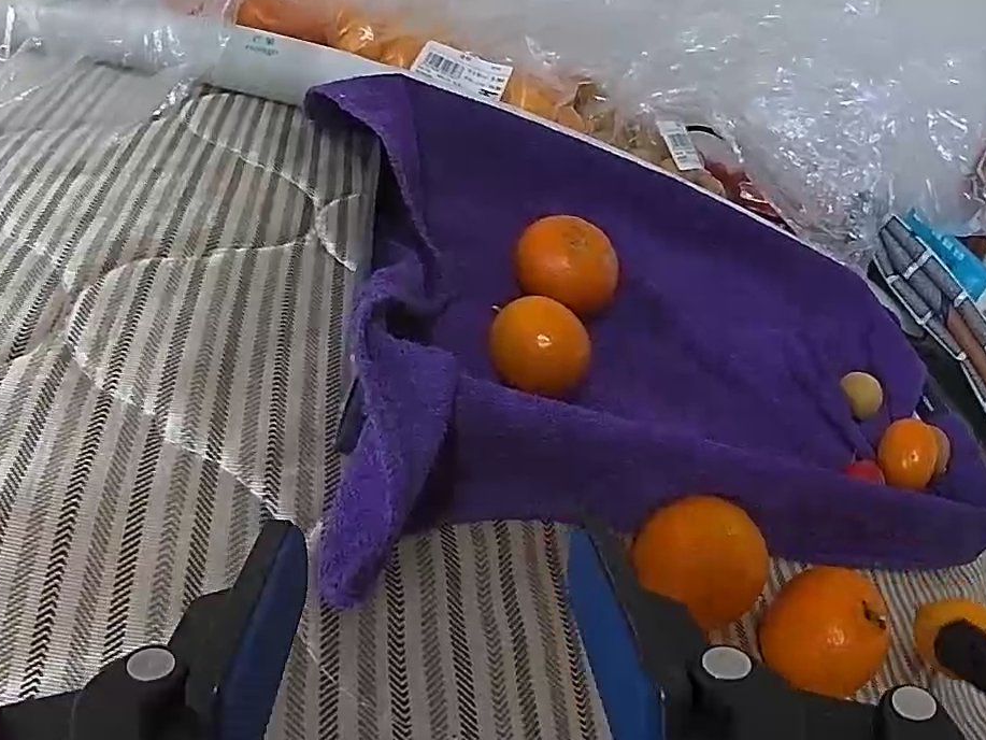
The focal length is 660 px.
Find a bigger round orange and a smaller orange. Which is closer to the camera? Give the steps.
Bigger round orange: at (565, 259), depth ≈ 23.8 cm
Smaller orange: at (541, 346), depth ≈ 19.8 cm
Depths: 19.8 < 23.8
Closer to the camera: smaller orange
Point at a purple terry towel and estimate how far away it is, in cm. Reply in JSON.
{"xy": [726, 337], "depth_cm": 28.8}
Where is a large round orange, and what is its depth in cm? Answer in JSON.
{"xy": [702, 555], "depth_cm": 16.0}
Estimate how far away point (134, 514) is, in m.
0.140
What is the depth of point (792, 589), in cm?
17.1
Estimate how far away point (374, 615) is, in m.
0.145
